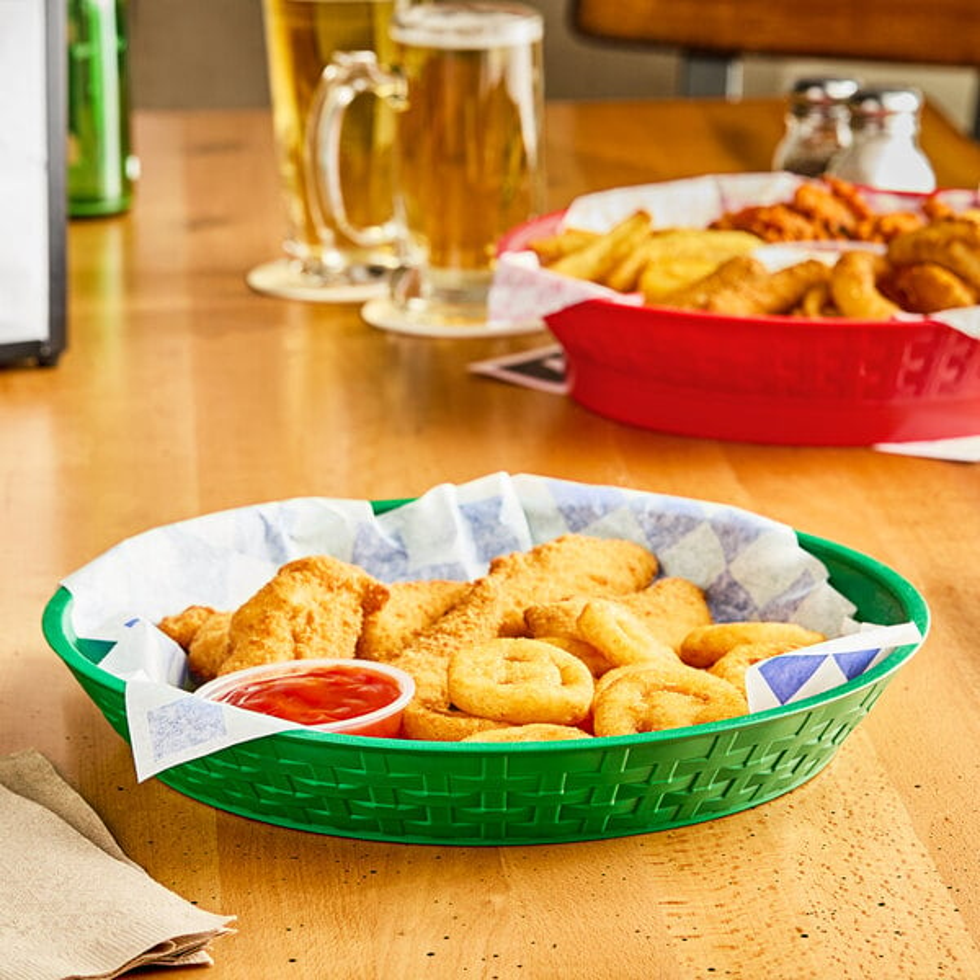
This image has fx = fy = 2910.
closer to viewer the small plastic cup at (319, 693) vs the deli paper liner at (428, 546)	The small plastic cup.
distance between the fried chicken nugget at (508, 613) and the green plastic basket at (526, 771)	131 millimetres.
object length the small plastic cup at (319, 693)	62 millimetres.
